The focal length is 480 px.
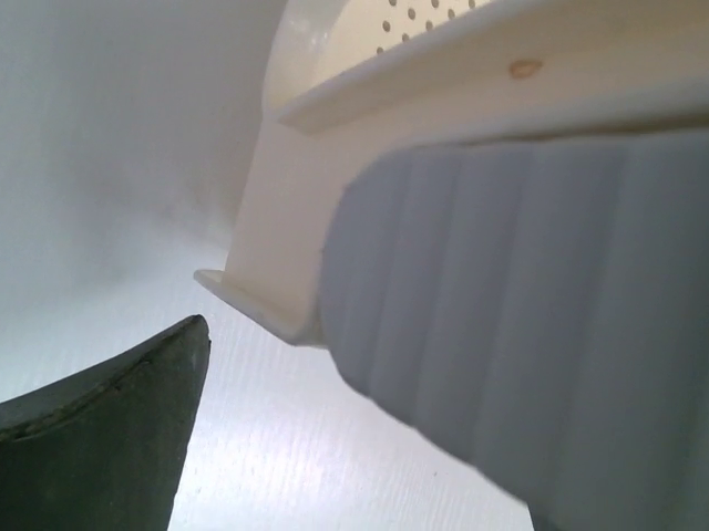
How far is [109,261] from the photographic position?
0.16 m

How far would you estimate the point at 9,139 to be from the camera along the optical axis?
0.14 metres

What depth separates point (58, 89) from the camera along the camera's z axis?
145mm

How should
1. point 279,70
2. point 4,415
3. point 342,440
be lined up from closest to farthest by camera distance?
point 4,415, point 279,70, point 342,440

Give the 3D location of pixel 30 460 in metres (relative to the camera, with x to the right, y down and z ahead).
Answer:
(-0.046, 0.028, 0.066)

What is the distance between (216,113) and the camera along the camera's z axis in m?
0.17

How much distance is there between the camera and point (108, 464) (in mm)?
87

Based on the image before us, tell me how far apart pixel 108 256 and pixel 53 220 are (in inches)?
0.75

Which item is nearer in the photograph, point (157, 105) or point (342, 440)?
point (157, 105)

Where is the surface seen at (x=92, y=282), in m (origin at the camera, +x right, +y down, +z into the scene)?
(-0.087, 0.006, 0.157)

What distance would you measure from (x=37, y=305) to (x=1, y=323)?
0.01 m

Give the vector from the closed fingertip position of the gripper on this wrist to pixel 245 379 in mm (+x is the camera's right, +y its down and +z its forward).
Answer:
(-41, 27, 39)

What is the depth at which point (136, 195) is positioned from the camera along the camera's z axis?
0.525 feet

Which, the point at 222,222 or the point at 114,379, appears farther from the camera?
the point at 222,222

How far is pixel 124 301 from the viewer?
6.40 inches

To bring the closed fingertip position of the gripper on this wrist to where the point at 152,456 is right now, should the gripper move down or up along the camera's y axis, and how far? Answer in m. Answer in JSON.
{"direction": "down", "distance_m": 0.024}

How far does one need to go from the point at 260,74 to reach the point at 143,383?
4.78 inches

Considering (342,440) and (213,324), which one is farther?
(342,440)

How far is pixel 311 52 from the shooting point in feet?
0.57

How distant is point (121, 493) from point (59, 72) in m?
0.12

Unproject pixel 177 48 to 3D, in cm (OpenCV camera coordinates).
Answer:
(-6.0, -7.4, 16.0)

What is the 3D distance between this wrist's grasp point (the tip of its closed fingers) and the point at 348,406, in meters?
0.08

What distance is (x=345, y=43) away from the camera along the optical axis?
0.592ft

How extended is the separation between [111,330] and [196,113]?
0.265 ft

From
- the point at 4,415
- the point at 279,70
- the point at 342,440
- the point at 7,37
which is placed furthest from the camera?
the point at 342,440

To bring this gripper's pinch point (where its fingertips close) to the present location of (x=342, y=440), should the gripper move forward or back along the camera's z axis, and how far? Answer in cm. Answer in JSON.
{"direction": "forward", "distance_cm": 6.6}

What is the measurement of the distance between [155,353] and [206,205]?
77 mm
